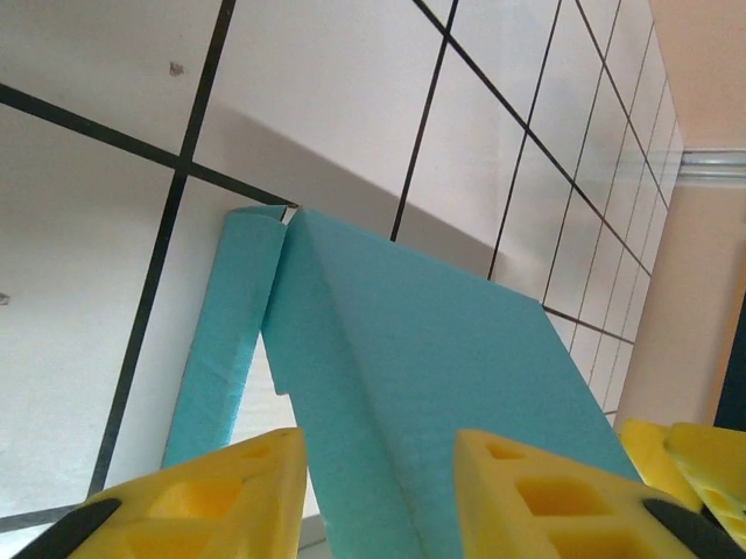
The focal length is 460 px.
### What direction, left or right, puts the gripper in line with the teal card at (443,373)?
right

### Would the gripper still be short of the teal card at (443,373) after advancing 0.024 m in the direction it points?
Yes

